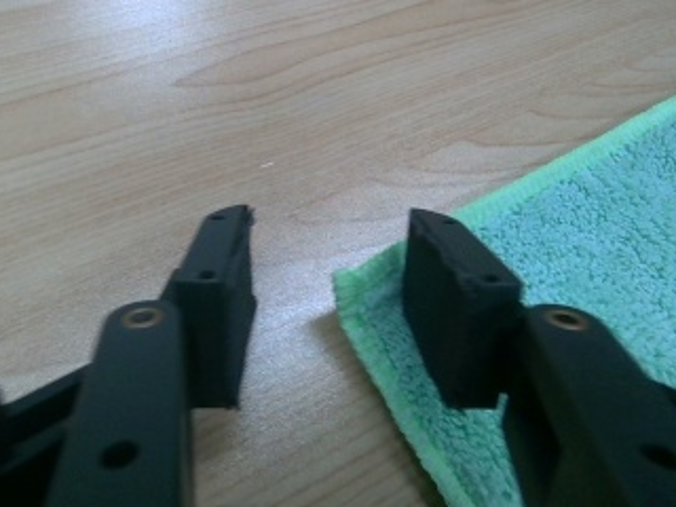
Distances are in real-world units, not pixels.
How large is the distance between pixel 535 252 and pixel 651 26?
0.142m

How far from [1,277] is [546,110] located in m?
0.166

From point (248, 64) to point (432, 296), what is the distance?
0.319 feet

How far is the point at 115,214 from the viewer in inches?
4.31

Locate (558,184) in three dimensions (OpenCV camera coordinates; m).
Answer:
(0.061, -0.019, 0.132)

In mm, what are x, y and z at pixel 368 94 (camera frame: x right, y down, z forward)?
(9, -50, 145)

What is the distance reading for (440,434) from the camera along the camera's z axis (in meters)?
0.091

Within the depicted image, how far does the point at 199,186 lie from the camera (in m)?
0.118

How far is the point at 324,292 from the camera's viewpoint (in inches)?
4.43

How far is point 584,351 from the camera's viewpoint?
0.067m

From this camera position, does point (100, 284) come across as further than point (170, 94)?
No

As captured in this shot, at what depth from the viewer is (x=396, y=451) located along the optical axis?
0.325 ft

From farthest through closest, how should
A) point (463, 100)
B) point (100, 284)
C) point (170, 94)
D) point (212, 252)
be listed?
point (463, 100)
point (170, 94)
point (100, 284)
point (212, 252)

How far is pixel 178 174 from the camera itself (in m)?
0.118

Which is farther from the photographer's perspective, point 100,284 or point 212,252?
point 100,284

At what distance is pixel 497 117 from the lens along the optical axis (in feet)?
0.500

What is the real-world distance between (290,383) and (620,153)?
123mm

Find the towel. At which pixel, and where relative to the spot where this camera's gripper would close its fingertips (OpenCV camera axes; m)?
(615, 212), offset (0.079, -0.007, 0.022)
